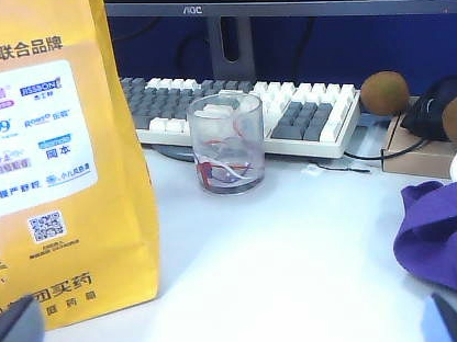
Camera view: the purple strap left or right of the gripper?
right

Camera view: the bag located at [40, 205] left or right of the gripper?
left

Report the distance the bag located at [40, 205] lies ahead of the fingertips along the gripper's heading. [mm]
173 millimetres

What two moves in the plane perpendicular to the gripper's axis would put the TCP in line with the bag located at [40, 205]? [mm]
left by 146 millimetres, down by 137 millimetres

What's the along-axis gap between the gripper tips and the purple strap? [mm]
202 millimetres

